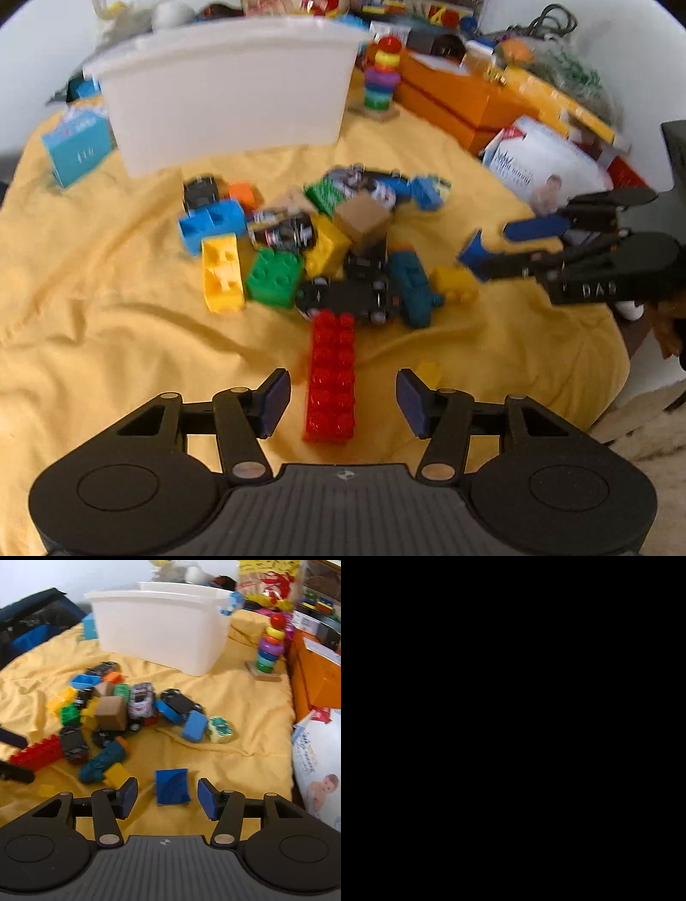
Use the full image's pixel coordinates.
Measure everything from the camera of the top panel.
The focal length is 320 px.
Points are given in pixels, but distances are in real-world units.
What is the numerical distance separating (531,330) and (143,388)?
0.277m

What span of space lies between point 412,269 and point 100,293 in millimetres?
233

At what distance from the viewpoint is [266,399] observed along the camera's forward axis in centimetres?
10.1

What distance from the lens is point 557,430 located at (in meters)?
0.070

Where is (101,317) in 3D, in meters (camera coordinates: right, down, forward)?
(-0.165, 0.007, 0.177)

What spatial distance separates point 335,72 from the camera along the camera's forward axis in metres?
0.252

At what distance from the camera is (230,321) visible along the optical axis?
199mm

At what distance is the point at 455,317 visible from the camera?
0.722 ft

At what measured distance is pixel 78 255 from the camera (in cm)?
19.7

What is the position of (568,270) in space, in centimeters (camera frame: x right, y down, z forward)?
(12.8, -2.1, 14.8)

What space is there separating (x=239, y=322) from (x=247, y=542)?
169 mm

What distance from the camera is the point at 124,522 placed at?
0.038 m

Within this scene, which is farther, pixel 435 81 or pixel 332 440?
pixel 435 81

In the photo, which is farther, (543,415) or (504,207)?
(504,207)

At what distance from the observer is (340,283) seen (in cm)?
21.0

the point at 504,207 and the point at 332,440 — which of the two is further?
the point at 504,207

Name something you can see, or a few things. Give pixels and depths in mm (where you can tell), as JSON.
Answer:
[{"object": "long red brick", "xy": [332, 376], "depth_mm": 158}, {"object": "white bin", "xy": [227, 98], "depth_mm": 237}, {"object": "yellow cloth", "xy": [107, 299], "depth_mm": 188}, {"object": "light blue box", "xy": [78, 145]}]

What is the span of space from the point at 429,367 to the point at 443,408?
91 mm
